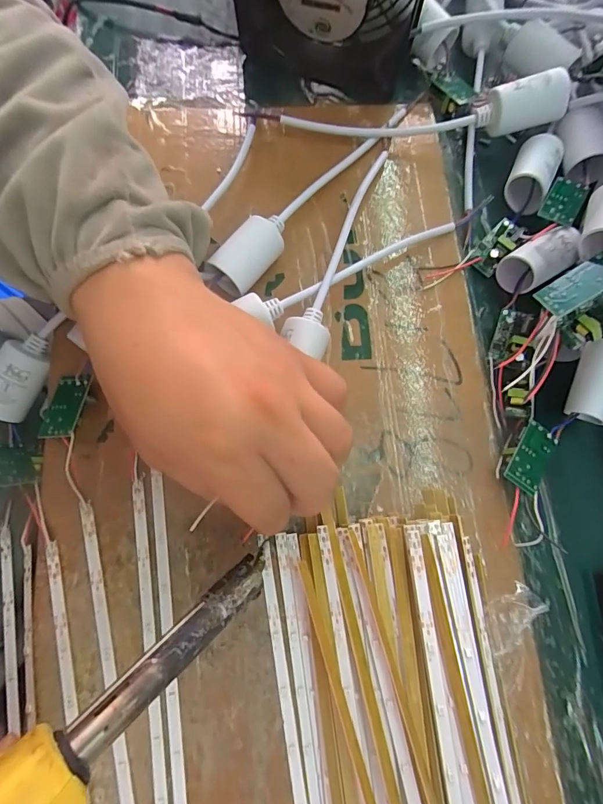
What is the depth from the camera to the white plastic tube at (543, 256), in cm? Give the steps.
Opposite edges: (498, 284), (579, 234)
Actual span across the view: about 6.0 cm
Span in pixels = sqrt((579 - 498)^2 + (284 - 234)^2) = 95 px
Focal length: about 400 px
Distance = focal length * actual span / span in pixels = 400 * 6.0 / 95 = 25.3 cm
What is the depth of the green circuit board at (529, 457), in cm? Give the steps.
Opposite edges: (543, 427), (517, 487)
Actual span across the view: about 3.7 cm
Span in pixels = sqrt((543 - 517)^2 + (487 - 427)^2) = 65 px
Distance = focal length * actual span / span in pixels = 400 * 3.7 / 65 = 22.8 cm
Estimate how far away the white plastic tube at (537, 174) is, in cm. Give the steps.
Opposite edges: (550, 133), (515, 213)
Actual span across the view: about 5.8 cm
Span in pixels = sqrt((550 - 515)^2 + (213 - 133)^2) = 87 px
Distance = focal length * actual span / span in pixels = 400 * 5.8 / 87 = 26.7 cm
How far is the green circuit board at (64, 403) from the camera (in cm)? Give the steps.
Opposite edges: (76, 376), (51, 438)
Actual span across the view: about 3.7 cm
Span in pixels = sqrt((76 - 51)^2 + (438 - 376)^2) = 67 px
Distance = focal length * actual span / span in pixels = 400 * 3.7 / 67 = 22.1 cm
